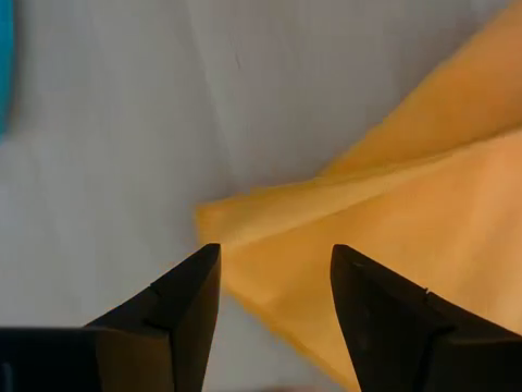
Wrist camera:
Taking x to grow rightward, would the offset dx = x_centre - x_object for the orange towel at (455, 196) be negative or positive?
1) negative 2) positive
1) negative
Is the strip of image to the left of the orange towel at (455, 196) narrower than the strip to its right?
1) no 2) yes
1) no
